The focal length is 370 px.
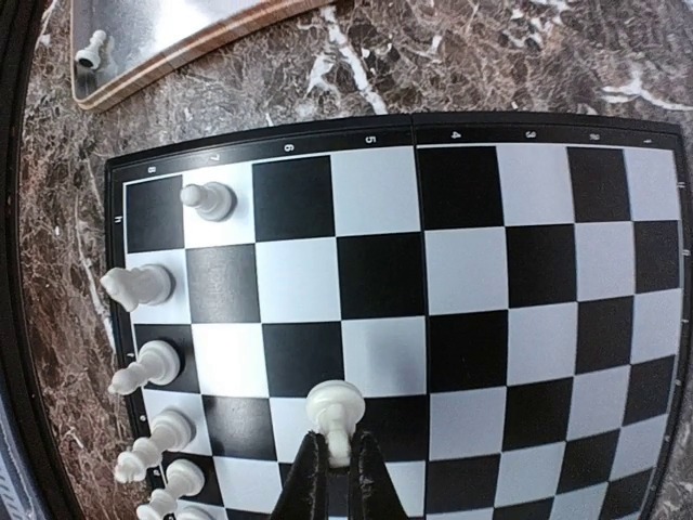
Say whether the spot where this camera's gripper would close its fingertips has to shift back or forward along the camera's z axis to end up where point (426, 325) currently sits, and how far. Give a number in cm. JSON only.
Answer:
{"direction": "forward", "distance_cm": 4.2}

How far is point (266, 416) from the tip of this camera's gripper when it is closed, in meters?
0.060

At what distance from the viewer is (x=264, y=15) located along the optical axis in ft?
0.473

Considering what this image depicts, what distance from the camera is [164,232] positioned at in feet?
0.481

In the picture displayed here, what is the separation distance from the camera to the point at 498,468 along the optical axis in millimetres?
133

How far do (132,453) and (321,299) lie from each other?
0.096 meters

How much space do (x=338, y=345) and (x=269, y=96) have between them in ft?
0.369

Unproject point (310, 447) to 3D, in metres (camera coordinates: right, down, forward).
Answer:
(-0.006, 0.045, 0.082)

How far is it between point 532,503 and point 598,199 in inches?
5.51

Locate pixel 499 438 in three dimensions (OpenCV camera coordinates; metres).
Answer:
(0.068, 0.074, 0.133)

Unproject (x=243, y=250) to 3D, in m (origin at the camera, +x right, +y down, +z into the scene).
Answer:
(-0.037, -0.004, 0.143)

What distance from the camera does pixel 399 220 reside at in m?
0.136

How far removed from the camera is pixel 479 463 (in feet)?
0.441

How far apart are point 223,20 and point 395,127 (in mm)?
96

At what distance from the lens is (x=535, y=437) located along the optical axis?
13.1cm

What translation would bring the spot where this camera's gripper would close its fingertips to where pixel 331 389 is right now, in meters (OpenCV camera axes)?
(-0.002, -0.014, 0.011)

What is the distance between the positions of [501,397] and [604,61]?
17.2 centimetres

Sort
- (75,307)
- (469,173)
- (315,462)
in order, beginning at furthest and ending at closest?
1. (75,307)
2. (469,173)
3. (315,462)

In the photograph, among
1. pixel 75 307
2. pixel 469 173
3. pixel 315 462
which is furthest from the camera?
pixel 75 307

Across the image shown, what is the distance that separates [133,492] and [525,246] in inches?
9.86

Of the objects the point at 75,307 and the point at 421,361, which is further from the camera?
the point at 75,307

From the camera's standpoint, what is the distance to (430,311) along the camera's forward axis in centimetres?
13.5

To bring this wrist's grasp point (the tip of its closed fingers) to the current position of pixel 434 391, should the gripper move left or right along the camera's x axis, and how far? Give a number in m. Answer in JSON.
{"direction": "right", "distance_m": 0.038}

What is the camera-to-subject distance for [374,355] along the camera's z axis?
138 mm

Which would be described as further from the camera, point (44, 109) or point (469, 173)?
point (44, 109)

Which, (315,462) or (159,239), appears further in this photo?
(159,239)

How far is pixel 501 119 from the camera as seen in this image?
130 mm
